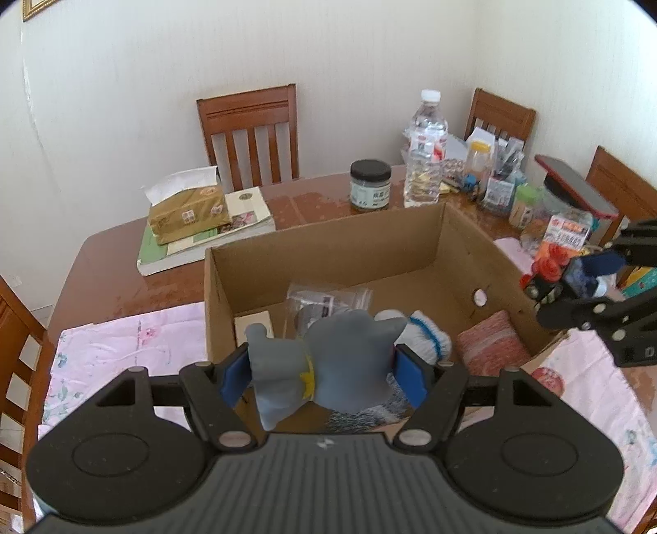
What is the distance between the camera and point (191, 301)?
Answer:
390 millimeters
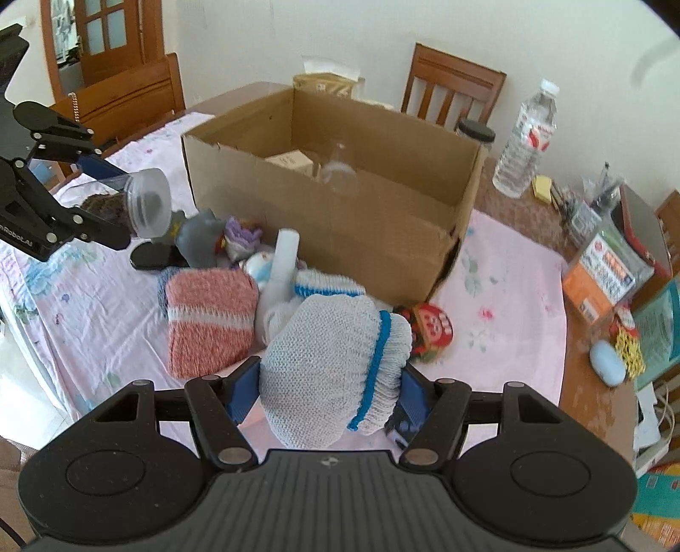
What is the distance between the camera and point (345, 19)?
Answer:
1014 millimeters
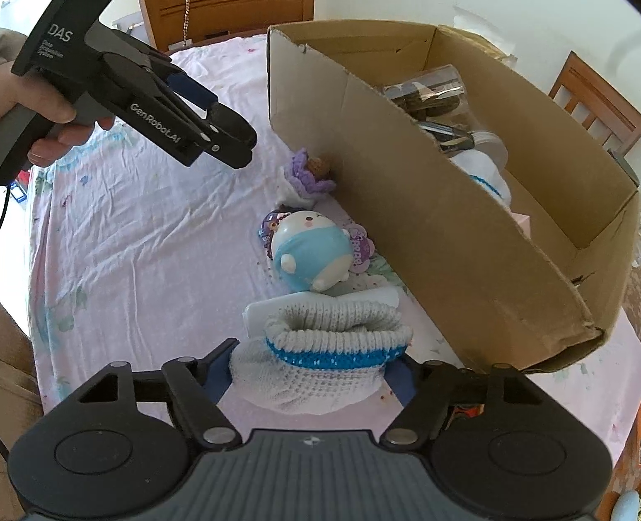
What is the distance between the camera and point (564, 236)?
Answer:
252 millimeters
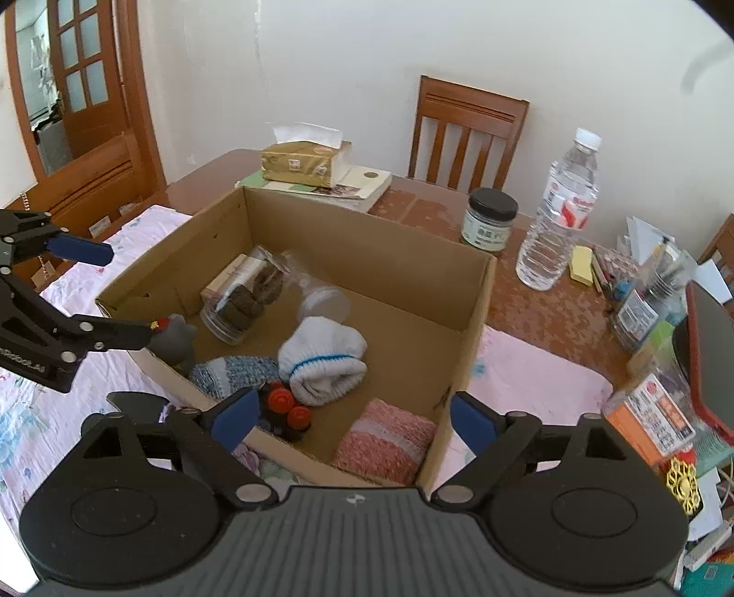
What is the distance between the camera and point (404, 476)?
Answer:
215 millimeters
